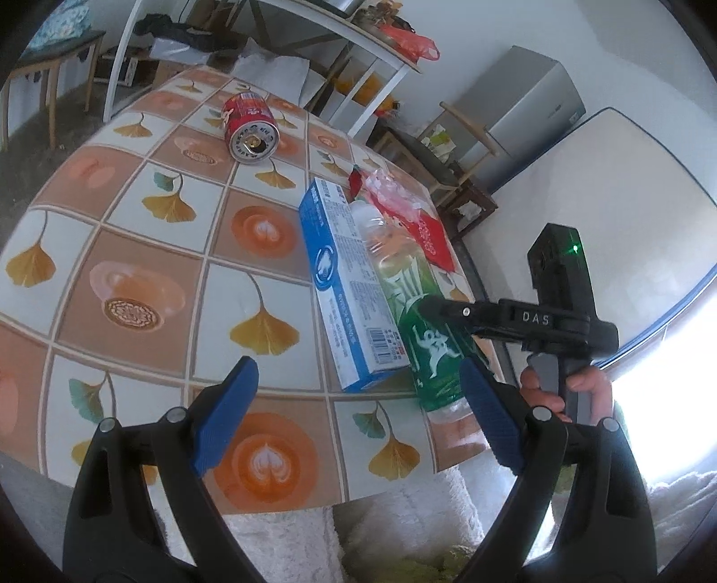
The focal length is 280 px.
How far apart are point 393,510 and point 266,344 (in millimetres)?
185

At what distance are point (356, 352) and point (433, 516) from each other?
0.19m

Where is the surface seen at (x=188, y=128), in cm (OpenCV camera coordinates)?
(-21.5, -19.7, 25.4)

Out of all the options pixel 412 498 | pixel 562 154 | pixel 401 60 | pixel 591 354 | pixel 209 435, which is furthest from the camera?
pixel 562 154

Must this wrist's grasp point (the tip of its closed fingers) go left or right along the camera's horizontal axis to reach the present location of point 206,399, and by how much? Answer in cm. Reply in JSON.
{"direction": "left", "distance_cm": 5.1}

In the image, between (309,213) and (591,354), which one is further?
(309,213)

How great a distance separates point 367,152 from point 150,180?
17.98 inches

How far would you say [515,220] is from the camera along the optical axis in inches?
66.76

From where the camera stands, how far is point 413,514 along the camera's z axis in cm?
18.4

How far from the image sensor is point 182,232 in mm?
185

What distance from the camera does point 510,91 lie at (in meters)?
1.43

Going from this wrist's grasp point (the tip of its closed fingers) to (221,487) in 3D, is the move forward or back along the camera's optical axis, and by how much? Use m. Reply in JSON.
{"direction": "back", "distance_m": 0.023}

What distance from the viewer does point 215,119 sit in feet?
0.98

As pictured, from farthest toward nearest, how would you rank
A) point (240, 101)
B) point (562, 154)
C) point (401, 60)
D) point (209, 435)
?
point (562, 154) → point (401, 60) → point (240, 101) → point (209, 435)

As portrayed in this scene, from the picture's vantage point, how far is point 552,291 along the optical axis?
0.641 ft

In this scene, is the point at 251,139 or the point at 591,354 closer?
the point at 591,354

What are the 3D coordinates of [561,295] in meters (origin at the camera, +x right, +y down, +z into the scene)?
(0.162, 0.007, 0.179)

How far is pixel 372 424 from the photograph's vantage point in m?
0.19

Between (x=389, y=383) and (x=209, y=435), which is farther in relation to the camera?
(x=389, y=383)

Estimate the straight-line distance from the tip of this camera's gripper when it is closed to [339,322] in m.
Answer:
0.07

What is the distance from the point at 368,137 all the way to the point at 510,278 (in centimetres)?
134.4

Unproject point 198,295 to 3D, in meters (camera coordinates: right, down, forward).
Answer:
(-0.113, 0.007, 0.169)

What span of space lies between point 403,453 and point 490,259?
1.85 metres

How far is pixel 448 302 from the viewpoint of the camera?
0.670ft

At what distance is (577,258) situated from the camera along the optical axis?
0.17 metres

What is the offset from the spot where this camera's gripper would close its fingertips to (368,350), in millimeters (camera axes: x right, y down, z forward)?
(6, 7, 45)

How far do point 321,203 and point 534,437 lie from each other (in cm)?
23.5
